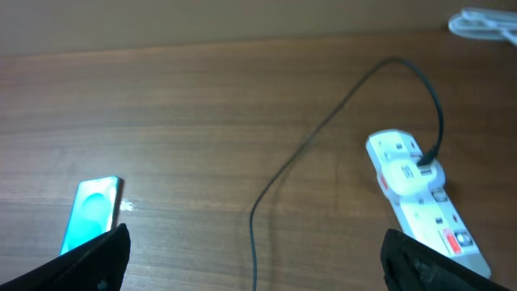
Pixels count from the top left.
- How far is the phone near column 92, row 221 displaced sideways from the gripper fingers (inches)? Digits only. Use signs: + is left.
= +9.5
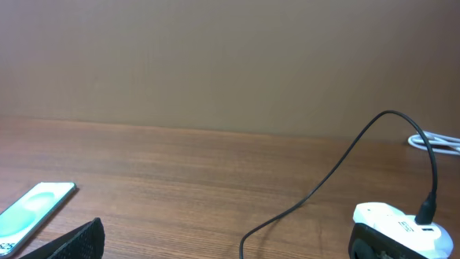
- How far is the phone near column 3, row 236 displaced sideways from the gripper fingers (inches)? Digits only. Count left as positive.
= +11.2
